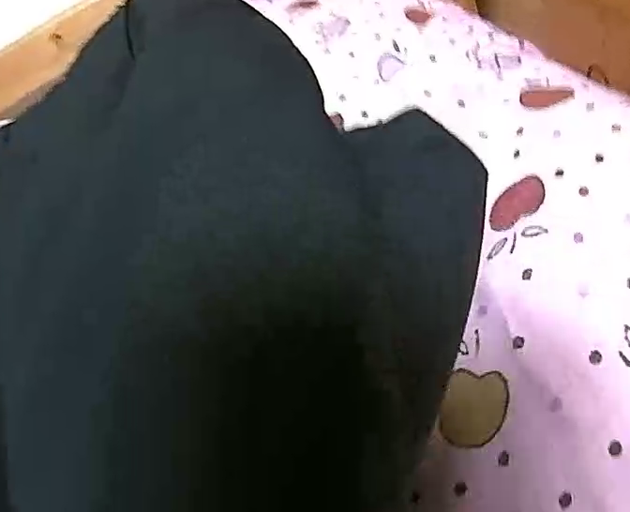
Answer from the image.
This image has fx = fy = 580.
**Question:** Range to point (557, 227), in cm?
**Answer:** The depth is 11.9 centimeters.

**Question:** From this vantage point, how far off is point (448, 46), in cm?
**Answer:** Looks like 19.5 centimeters.

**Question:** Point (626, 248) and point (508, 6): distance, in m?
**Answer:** Estimated: 0.420 meters.

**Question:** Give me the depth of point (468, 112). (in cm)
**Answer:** Estimated at 16.1 centimeters.

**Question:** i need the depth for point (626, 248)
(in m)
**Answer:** Depth: 0.107 meters.

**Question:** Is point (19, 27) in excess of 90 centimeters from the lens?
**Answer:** no

